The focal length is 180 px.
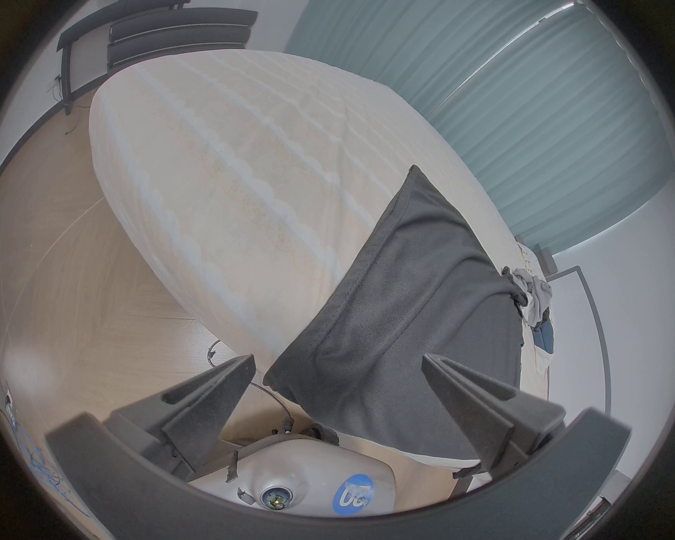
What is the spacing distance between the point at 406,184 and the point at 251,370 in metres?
0.307

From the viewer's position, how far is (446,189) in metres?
0.385

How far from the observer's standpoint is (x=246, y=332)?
117 millimetres

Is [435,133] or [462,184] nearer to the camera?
[462,184]

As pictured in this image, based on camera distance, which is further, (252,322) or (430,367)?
(252,322)

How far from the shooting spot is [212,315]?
0.396 ft

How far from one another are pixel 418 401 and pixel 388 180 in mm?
278

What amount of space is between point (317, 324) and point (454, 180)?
628mm

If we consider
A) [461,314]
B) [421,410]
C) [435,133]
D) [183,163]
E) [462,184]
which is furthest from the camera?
[435,133]

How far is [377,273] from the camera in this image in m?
0.162

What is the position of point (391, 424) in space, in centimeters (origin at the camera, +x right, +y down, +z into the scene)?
(4.9, 13.9, 12.9)

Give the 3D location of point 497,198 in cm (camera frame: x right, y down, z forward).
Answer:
(137.3, -60.2, 117.1)

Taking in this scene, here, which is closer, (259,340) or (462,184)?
(259,340)

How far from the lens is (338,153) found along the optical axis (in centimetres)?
21.1

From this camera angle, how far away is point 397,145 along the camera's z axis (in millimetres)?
335

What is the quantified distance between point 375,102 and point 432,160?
262 millimetres

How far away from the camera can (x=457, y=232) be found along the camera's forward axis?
0.296 meters

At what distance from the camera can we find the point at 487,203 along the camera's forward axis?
76.4 cm

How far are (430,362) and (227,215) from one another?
16.1 cm

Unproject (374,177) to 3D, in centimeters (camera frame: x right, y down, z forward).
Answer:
(5.3, -12.8, 23.3)

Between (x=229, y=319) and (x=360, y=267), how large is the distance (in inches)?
4.39

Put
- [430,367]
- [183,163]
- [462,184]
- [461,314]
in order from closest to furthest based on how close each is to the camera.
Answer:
1. [430,367]
2. [183,163]
3. [461,314]
4. [462,184]

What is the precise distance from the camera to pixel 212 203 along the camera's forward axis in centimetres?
11.8
